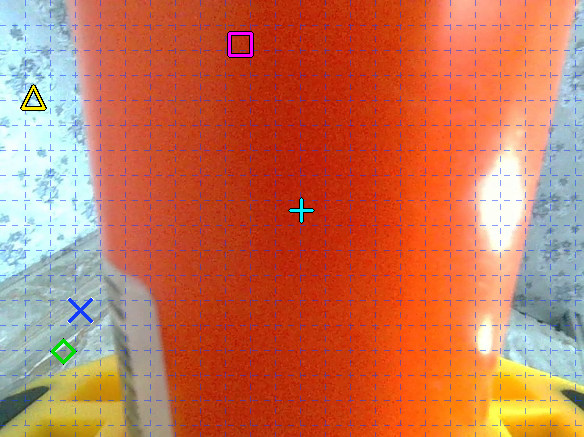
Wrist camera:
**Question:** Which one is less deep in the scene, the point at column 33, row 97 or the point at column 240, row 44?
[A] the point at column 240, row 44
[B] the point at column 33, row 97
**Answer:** A

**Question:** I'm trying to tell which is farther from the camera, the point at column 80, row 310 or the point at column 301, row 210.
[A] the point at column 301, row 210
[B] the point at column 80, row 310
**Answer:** B

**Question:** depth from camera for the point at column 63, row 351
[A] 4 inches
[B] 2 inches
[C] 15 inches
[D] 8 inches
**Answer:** C

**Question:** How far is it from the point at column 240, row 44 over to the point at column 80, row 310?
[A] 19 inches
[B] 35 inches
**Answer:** A

